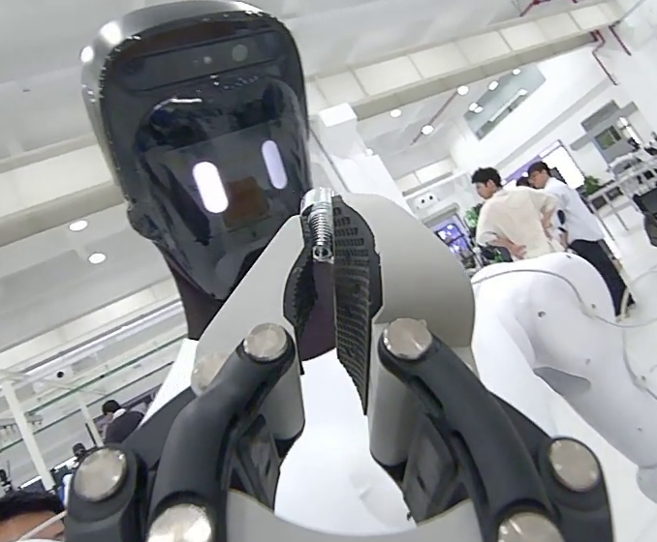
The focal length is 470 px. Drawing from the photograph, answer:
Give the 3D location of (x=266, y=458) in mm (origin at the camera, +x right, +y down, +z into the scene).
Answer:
(-12, 34, 88)

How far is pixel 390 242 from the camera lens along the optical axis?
0.10 meters

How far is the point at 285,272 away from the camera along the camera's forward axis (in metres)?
0.11

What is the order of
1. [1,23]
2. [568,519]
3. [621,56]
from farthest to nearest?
[621,56] → [1,23] → [568,519]

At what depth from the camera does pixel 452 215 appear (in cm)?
610.0

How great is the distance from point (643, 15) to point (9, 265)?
799.0 centimetres

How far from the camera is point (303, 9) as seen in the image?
460.7cm

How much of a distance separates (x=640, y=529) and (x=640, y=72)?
5659 millimetres

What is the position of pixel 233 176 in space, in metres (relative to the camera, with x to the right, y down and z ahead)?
(-0.075, -0.069, 0.344)

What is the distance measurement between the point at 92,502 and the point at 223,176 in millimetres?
293

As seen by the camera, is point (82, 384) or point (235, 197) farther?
point (82, 384)

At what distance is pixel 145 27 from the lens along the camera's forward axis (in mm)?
290

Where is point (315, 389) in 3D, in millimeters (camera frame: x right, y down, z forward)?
(-12, 76, 308)

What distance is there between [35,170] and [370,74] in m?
3.66

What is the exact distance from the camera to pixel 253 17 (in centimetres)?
31.0

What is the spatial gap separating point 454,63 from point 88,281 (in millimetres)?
5461

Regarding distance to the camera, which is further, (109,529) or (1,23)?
(1,23)

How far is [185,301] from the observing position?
404mm

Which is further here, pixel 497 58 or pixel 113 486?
pixel 497 58

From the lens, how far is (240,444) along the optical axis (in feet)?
0.26

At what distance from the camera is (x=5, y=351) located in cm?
601.5

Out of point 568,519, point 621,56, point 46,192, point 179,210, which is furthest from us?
point 621,56

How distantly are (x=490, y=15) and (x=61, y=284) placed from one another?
6.61 meters
